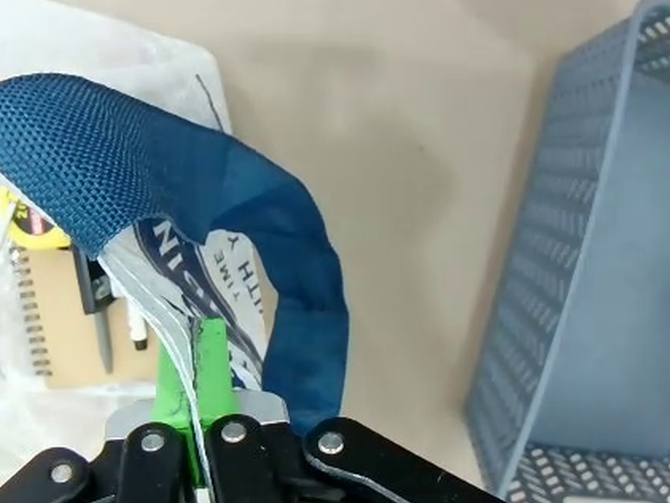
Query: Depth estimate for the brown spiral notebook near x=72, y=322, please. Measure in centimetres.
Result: 26.4 cm
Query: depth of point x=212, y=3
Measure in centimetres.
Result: 27.1 cm
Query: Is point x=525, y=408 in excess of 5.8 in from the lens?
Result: yes
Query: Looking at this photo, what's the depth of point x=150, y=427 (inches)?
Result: 4.2 in
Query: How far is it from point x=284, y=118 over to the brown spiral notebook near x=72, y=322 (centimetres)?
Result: 14.7 cm
